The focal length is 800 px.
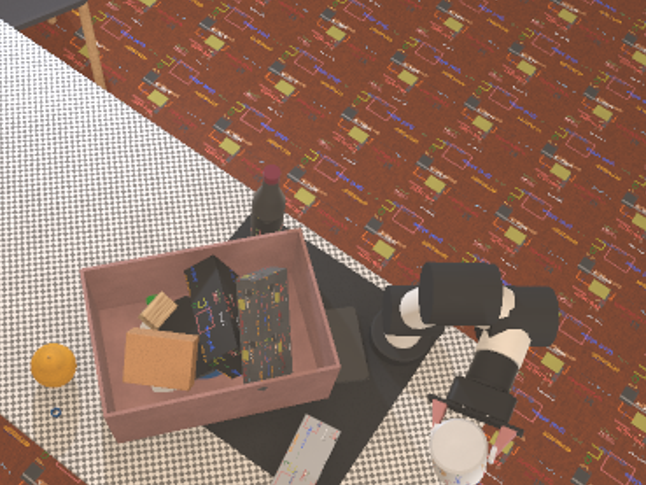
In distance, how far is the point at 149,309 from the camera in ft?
4.271

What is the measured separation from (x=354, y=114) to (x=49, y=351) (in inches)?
58.69

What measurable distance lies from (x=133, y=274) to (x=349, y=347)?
41.2 centimetres

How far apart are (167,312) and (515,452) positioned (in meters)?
1.203

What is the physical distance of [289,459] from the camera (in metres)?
1.281

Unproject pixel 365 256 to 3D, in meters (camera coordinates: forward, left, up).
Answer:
(2.345, -0.121, -0.042)

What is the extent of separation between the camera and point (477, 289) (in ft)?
3.498

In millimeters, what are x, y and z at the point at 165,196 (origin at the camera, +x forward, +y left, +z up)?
(1574, 313, 90)

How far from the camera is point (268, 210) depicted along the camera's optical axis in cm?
141.5

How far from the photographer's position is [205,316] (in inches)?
51.46

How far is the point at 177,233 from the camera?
5.051 feet

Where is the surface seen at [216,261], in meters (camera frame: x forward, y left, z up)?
(1.355, 0.183, -0.033)

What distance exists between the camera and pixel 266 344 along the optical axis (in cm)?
125.8

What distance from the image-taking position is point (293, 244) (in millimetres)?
1416

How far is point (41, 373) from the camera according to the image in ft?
4.319
